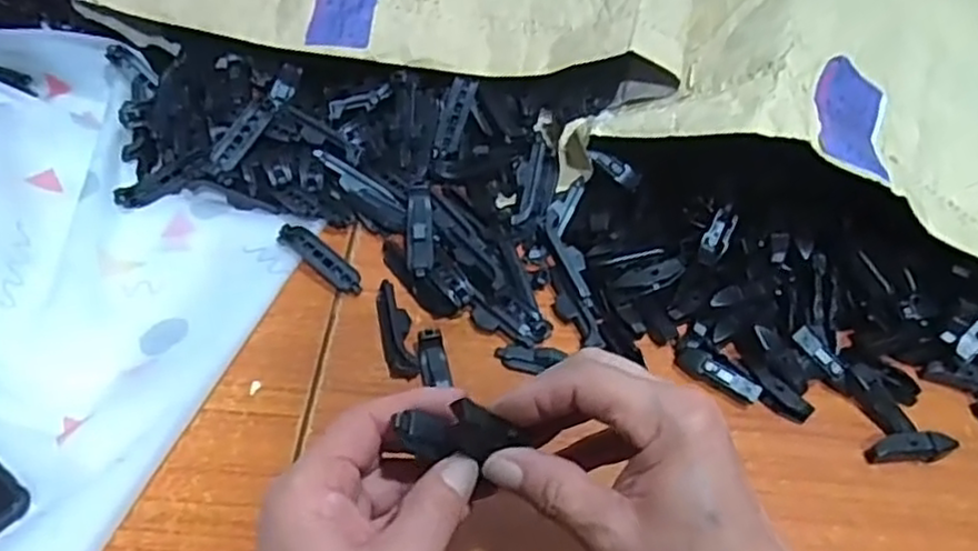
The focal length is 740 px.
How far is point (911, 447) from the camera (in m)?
0.447
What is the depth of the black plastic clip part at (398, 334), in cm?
48.8
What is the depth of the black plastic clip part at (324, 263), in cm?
51.9
